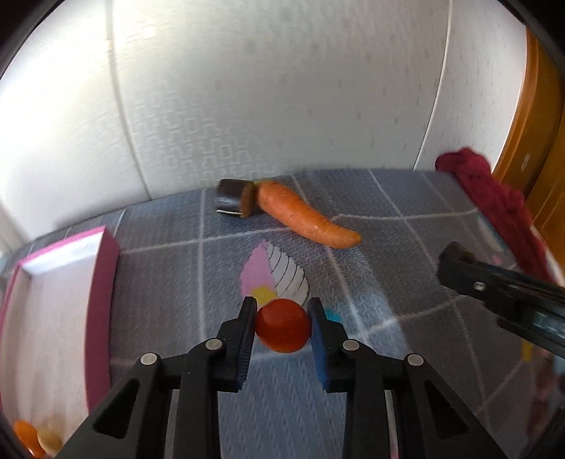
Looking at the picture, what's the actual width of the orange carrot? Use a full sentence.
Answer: Width-wise, the orange carrot comes in at 24 mm.
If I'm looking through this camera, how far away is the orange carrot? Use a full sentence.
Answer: The estimated depth of the orange carrot from the camera is 178 mm.
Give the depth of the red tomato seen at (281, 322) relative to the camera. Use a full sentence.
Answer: The camera sees the red tomato seen at (281, 322) at a depth of 99 mm.
